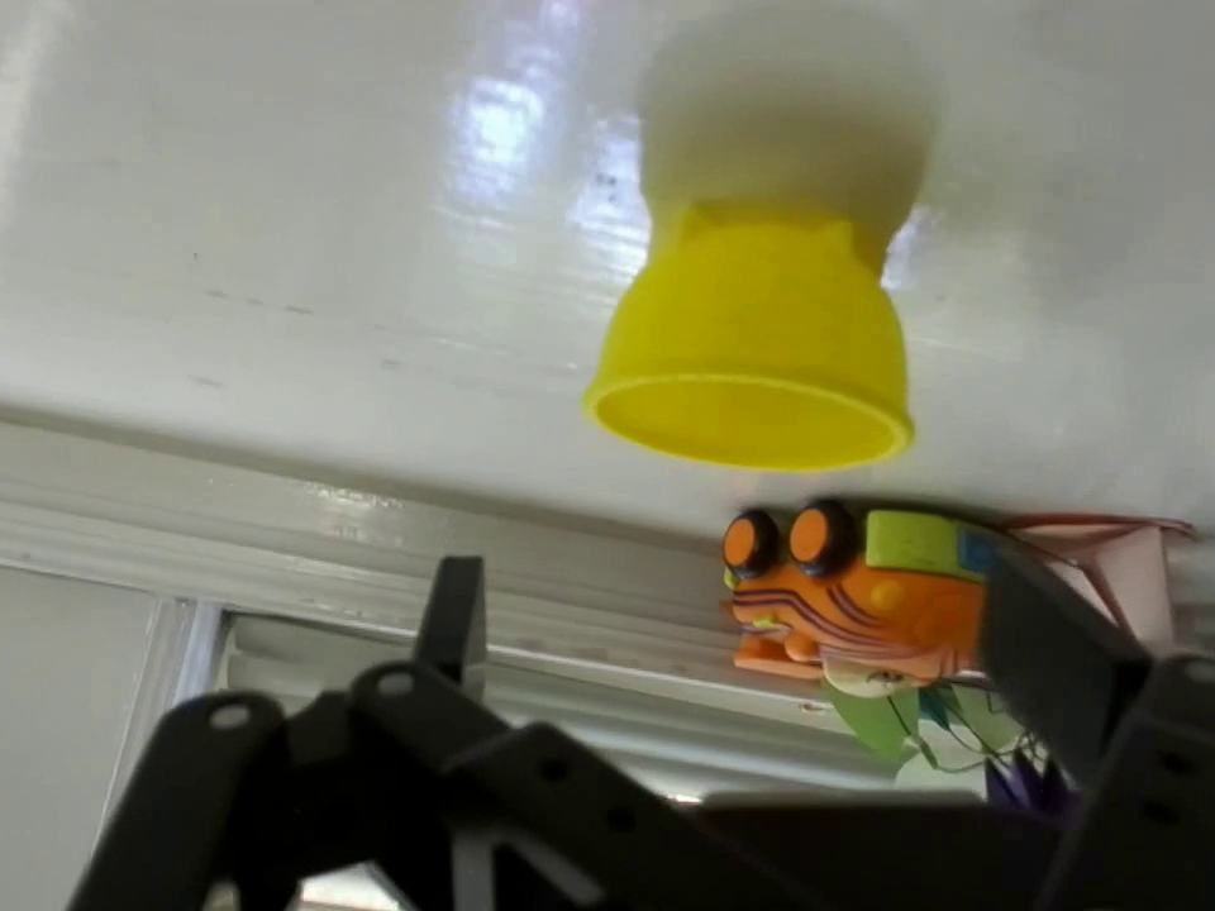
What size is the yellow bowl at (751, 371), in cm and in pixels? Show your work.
Actual size ≈ 5.0 cm
Edges: (611, 325), (902, 348)
Size in pixels = √((902 − 611)² + (348 − 325)²) = 292 px
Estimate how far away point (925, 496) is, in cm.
32.5
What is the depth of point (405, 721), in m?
0.107
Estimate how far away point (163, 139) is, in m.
0.175
